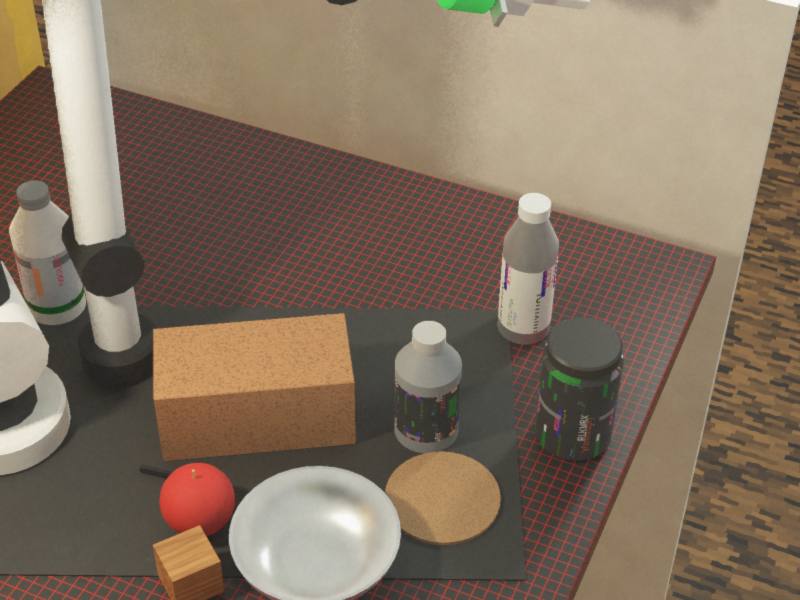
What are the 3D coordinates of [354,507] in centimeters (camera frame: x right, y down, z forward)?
(-4.0, 18.4, 129.4)

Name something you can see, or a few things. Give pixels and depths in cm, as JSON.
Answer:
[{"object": "block", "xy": [189, 566], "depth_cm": 121.5}]

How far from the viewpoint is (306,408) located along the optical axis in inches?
52.26

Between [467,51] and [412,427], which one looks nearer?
[412,427]

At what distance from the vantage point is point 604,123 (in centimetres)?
169.4

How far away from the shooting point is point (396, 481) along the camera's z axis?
1.332 meters

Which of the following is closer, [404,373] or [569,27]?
[404,373]

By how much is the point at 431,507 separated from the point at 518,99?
23.63 inches

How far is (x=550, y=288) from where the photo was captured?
4.681 ft

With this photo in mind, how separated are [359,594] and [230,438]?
0.218 meters

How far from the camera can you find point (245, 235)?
62.48 inches

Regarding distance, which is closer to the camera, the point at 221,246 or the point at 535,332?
the point at 535,332

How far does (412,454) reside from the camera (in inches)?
53.59

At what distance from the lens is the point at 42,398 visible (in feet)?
4.467

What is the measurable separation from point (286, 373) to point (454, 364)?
0.497 ft

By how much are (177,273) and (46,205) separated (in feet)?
0.608

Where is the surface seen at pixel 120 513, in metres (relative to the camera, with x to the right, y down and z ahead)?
(-0.250, 0.191, 1.309)

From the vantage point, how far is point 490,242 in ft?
5.189
